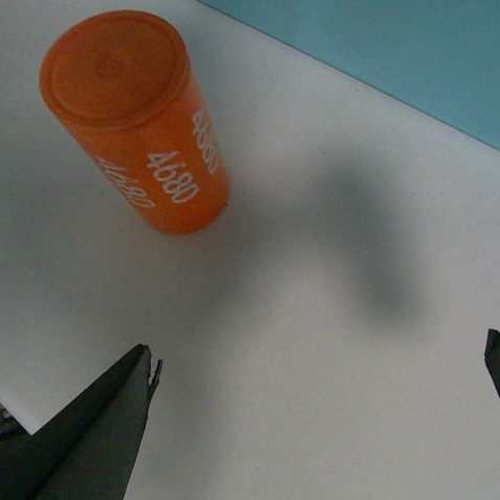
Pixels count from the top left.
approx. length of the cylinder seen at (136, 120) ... 3 inches
